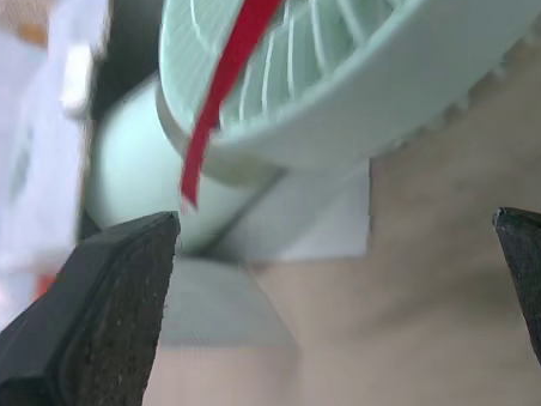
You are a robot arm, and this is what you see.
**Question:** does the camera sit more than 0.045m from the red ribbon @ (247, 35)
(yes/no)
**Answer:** yes

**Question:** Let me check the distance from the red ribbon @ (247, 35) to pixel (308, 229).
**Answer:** Around 0.107m.

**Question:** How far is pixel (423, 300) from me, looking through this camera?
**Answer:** 0.142m, roughly.

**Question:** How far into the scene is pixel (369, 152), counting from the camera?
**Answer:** Roughly 0.098m.

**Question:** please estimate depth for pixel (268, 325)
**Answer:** Around 0.195m.

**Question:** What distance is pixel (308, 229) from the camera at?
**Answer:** 0.196m or so.

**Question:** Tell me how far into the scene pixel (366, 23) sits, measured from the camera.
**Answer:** 0.078m, roughly.

